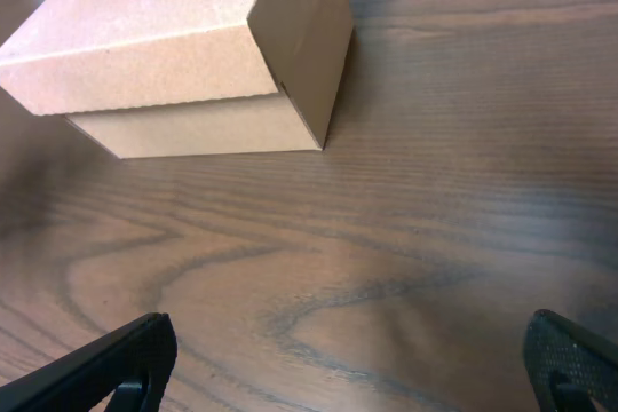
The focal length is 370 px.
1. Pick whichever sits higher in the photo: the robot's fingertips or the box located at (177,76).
the box located at (177,76)
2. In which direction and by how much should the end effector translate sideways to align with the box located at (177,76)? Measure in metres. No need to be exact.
left 0.09 meters
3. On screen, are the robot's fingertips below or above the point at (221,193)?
below
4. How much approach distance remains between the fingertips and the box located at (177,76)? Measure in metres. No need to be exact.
0.14 meters
